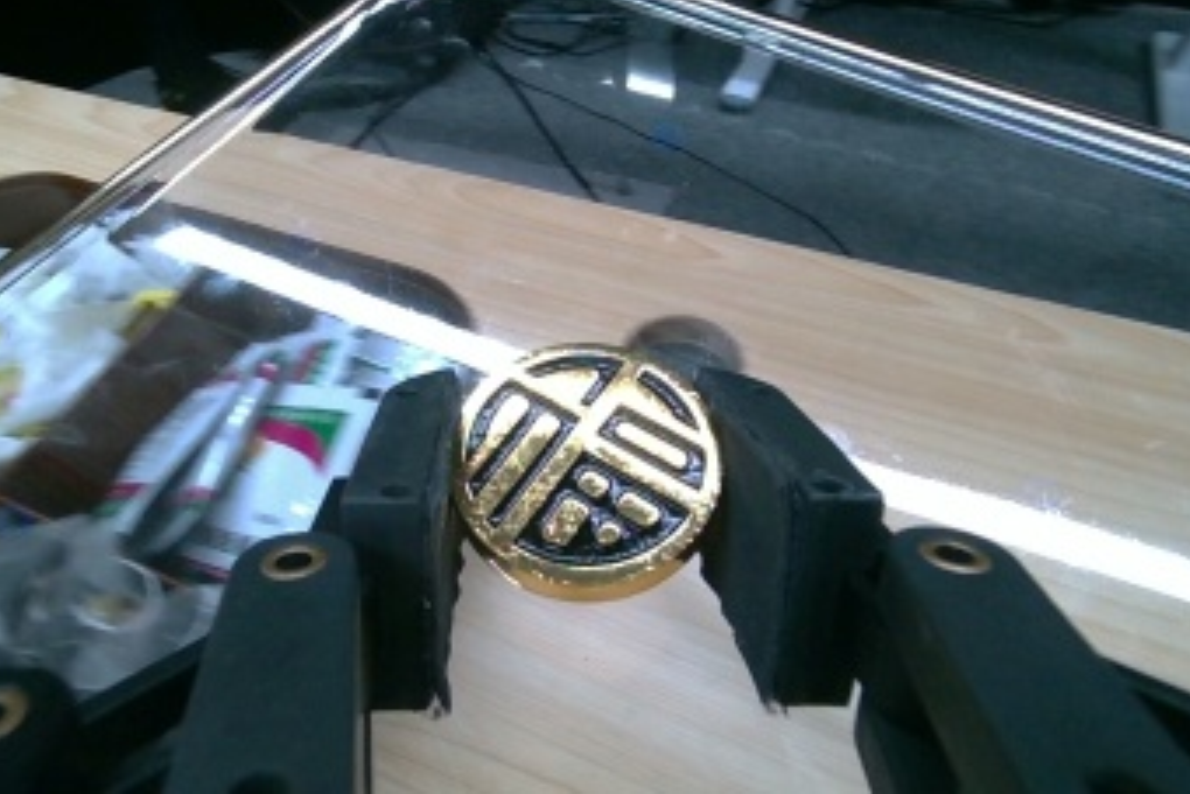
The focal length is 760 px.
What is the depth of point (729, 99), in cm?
152.8
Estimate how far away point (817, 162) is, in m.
1.414
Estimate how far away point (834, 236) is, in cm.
128.7
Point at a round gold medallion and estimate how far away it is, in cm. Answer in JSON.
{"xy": [589, 466], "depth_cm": 8.6}
